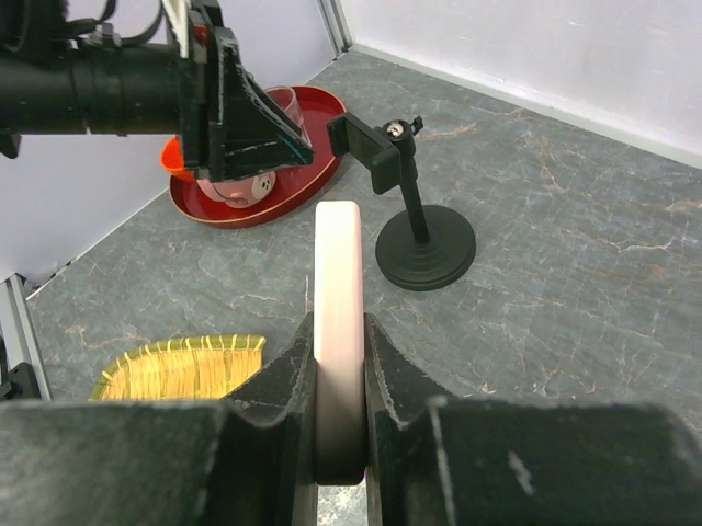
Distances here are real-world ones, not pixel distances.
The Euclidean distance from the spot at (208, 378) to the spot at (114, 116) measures 29.2 centimeters.
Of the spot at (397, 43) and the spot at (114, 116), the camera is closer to the spot at (114, 116).
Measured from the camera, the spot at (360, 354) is 10.5 centimeters away.
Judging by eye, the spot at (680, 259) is 39.9 centimeters from the camera.
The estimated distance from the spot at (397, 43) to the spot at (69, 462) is 81.7 centimeters.
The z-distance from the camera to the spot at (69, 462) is 3.1 centimeters.
